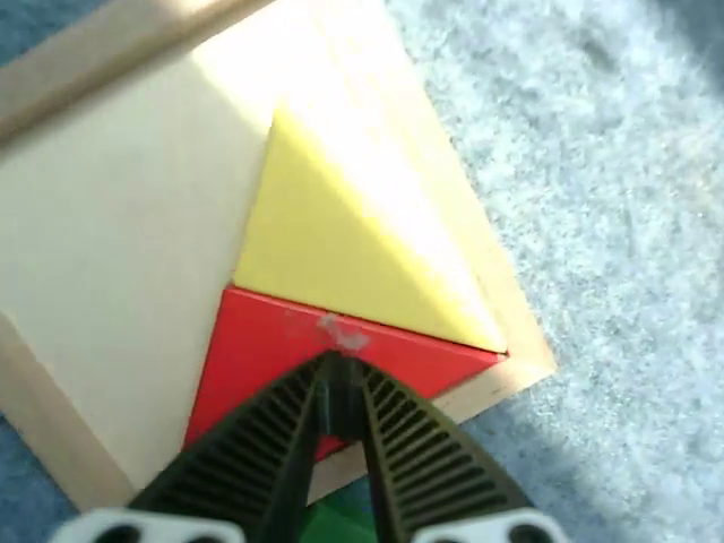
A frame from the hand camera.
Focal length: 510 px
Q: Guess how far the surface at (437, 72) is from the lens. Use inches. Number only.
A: 4.7
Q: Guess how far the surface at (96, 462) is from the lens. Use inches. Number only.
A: 5.0
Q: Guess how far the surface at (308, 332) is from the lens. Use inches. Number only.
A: 4.7
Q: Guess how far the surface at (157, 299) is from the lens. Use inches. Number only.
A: 4.8
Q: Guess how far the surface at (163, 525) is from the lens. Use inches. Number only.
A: 2.7
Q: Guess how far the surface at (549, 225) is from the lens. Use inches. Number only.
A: 5.0
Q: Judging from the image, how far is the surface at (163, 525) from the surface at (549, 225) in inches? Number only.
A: 4.1
